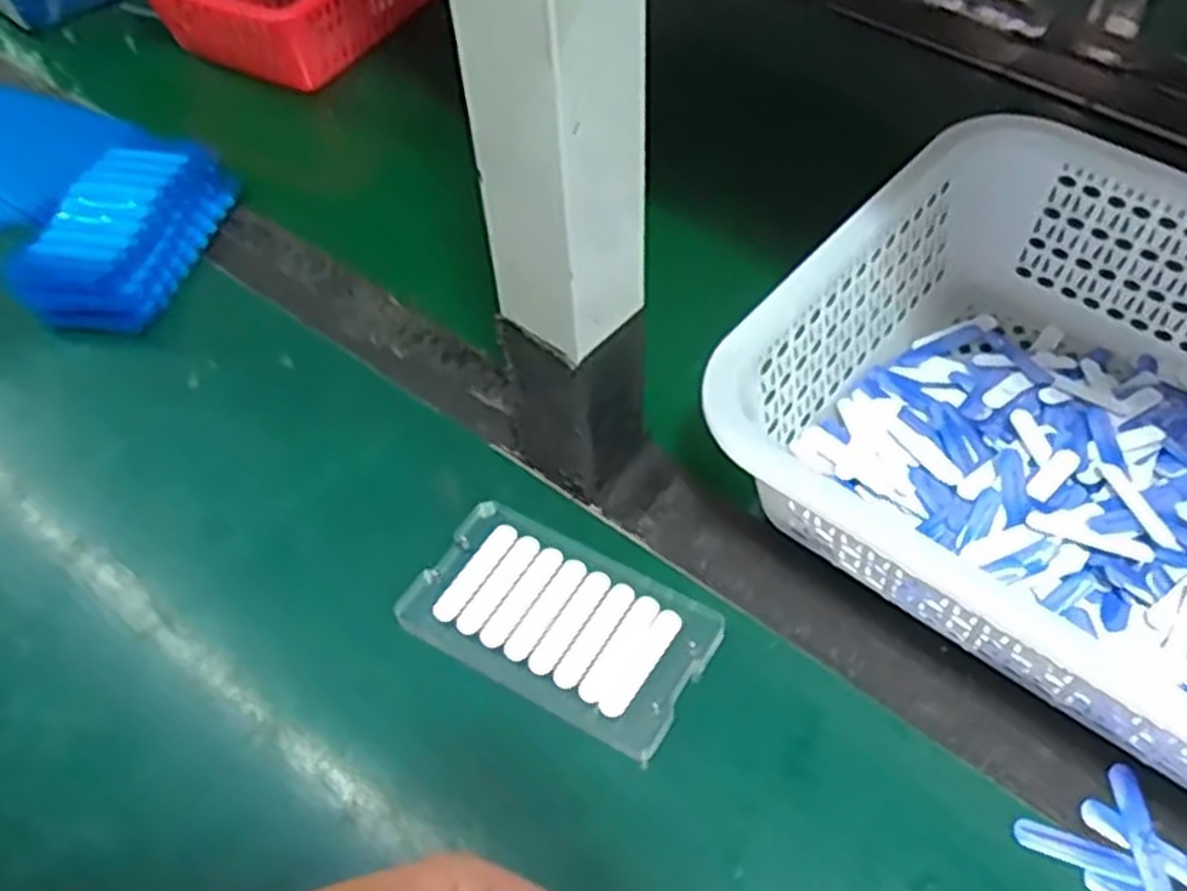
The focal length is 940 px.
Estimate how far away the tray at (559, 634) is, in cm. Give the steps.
Opposite edges: (418, 574), (673, 719)
True size ≈ 12.2 cm
Size in pixels = √((673 − 418)² + (719 − 574)²) = 293 px
Distance from the camera = focal length × true size ÷ size in pixels = 940 × 12.2 ÷ 293 = 39.1 cm
